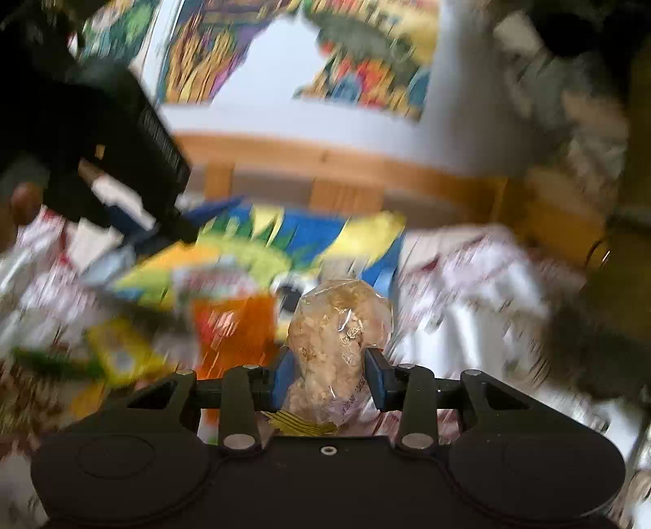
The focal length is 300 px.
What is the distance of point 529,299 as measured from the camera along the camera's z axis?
25.4 cm

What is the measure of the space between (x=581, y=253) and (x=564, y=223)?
0.212 ft

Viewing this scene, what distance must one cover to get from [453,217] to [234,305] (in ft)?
1.402

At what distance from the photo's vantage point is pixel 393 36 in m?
0.412

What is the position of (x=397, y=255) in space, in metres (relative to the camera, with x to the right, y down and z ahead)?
(0.080, -0.030, 0.351)

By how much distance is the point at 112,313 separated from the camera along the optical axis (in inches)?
11.27

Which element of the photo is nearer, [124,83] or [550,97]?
[124,83]

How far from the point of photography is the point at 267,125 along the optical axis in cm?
49.2

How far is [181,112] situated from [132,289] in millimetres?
368

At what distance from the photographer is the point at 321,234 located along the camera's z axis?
0.435 meters

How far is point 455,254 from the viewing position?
0.350 m

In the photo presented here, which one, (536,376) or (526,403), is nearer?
(526,403)

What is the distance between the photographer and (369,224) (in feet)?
1.392

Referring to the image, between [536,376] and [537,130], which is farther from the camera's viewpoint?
[537,130]

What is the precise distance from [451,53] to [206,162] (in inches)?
19.35

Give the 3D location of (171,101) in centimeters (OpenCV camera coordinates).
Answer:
(-30.7, -34.9, 46.1)

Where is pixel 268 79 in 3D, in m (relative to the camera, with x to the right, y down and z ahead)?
(-0.110, -0.363, 0.457)

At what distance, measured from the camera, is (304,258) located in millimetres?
402

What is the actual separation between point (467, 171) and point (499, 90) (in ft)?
0.619

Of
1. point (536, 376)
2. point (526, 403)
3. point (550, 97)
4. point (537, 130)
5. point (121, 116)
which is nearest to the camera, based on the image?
point (526, 403)

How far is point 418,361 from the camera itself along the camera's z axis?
258 mm

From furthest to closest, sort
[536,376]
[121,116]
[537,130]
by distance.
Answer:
[537,130], [536,376], [121,116]

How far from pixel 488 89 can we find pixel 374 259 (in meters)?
0.425
